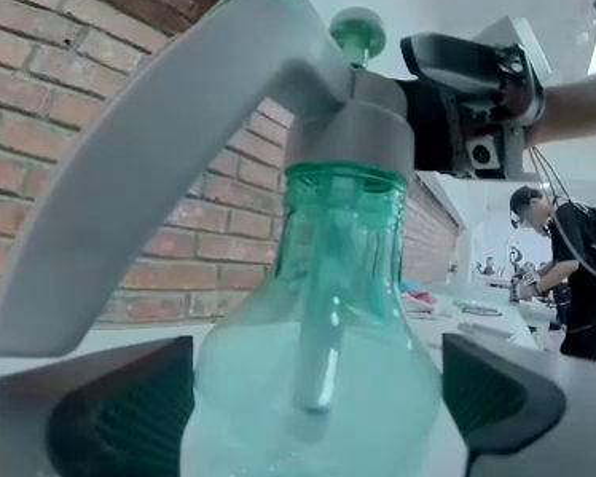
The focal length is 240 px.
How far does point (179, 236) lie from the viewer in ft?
1.38

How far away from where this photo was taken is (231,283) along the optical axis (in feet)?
1.67

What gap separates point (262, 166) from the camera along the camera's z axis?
1.780 ft

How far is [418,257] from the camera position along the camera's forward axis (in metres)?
1.51

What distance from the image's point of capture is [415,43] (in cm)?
10.0

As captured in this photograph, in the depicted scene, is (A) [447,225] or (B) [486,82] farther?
(A) [447,225]

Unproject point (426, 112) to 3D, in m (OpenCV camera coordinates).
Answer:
(0.114, -0.114, 0.180)

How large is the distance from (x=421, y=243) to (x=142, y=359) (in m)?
1.71

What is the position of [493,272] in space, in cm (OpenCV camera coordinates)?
(359.5, 68.6, 360.9)

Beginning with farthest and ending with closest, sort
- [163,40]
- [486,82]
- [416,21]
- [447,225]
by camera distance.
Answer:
[447,225] > [416,21] > [163,40] > [486,82]

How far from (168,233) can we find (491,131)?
1.552ft

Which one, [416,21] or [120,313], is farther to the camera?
[416,21]

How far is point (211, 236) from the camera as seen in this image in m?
0.47

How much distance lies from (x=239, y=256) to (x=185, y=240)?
0.13m

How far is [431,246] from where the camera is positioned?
67.65 inches

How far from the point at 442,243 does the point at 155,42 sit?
7.783 ft

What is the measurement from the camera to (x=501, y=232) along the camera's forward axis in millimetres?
3568

